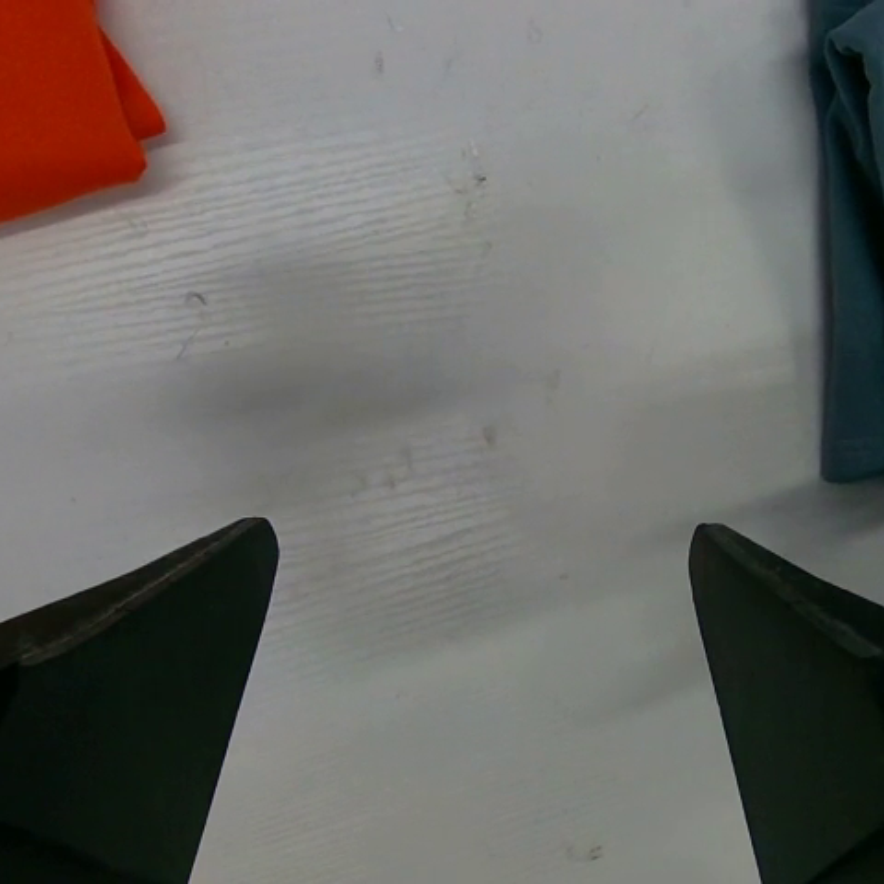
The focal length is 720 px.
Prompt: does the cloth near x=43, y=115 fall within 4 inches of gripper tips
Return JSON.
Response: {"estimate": false}

